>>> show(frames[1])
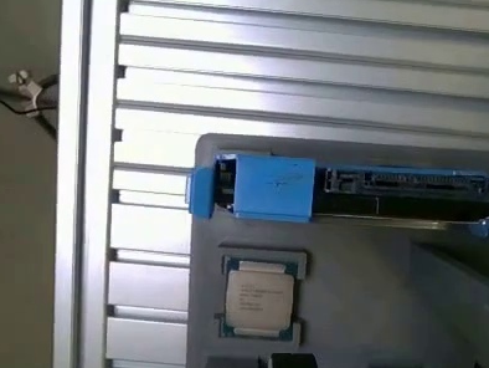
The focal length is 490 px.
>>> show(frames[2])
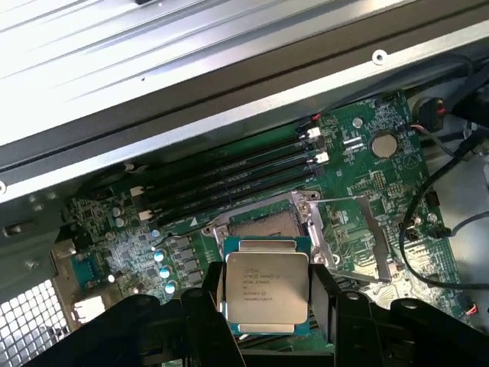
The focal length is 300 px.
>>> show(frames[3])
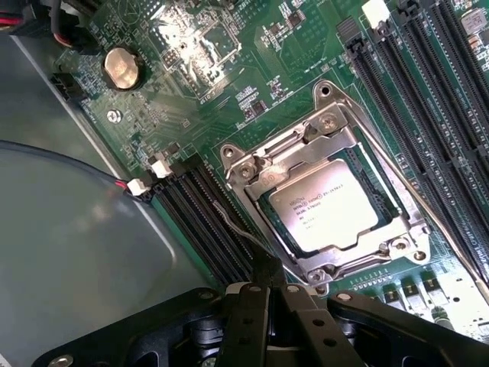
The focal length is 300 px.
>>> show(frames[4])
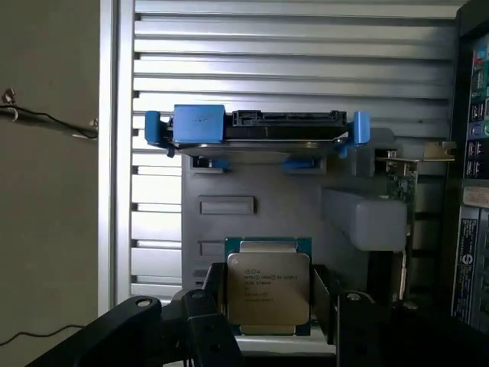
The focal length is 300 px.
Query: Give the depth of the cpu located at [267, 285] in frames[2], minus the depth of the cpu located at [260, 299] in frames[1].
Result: -16.5 cm
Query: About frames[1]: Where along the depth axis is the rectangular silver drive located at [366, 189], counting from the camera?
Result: 16.4 cm
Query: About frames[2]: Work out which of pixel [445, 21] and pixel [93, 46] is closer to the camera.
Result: pixel [445, 21]
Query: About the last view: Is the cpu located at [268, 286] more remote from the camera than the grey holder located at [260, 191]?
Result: nope
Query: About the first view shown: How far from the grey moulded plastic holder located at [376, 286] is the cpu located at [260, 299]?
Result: 7.8 cm
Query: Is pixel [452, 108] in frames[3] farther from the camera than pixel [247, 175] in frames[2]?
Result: nope
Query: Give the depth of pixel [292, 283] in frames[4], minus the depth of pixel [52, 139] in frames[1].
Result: -100.6 cm
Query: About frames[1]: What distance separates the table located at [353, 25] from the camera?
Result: 31.2 cm
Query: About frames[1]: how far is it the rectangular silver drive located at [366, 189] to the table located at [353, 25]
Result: 18.1 cm
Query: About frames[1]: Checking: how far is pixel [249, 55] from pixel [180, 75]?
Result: 4.5 cm
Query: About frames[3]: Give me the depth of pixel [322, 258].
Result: 15.9 cm
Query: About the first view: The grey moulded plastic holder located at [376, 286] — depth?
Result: 31.3 cm
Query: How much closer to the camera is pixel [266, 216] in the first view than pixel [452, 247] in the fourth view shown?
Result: 13.4 cm
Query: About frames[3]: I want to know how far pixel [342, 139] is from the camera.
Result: 13.3 cm
